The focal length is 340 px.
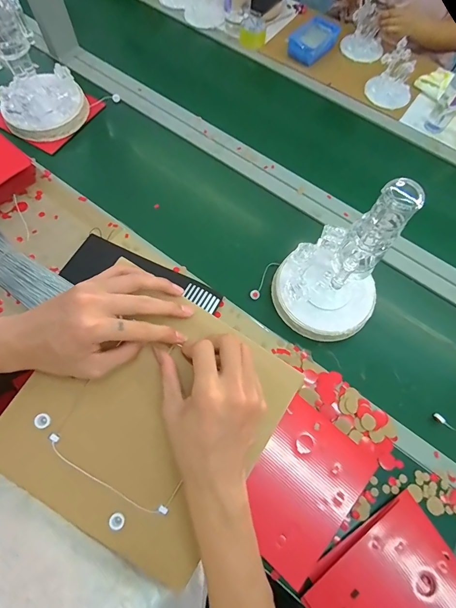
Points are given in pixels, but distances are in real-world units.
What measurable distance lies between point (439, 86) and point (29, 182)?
1.155 meters

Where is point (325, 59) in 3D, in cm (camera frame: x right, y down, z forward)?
(30.3, -76.3, 104.6)

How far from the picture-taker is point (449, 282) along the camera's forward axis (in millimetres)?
790

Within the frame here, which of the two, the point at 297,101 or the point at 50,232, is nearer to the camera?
the point at 50,232

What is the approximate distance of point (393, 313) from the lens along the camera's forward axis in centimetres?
74.3

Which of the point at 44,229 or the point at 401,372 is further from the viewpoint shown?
the point at 44,229

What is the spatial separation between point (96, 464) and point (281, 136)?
4.089ft

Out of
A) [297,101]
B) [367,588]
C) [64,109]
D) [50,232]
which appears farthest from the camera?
[297,101]

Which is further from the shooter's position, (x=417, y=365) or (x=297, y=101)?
(x=297, y=101)

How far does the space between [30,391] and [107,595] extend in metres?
0.171

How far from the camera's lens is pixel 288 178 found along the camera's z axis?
84.4 centimetres

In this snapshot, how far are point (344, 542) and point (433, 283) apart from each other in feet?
1.912

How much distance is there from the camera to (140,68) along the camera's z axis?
1242mm

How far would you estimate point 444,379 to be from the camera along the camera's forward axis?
69.5 cm

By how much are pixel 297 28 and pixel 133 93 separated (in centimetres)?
54.3

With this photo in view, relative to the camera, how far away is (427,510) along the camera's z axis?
585mm

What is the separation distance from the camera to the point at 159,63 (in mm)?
1222

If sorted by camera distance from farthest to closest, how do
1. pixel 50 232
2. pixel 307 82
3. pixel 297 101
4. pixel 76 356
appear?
pixel 297 101 → pixel 307 82 → pixel 50 232 → pixel 76 356

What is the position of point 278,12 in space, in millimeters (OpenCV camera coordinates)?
(164, -945, 1087)

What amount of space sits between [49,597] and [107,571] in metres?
0.058

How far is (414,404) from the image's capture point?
66.3cm

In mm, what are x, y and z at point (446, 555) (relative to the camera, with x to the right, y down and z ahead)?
(361, 417, 555)

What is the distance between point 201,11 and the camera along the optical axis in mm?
1062
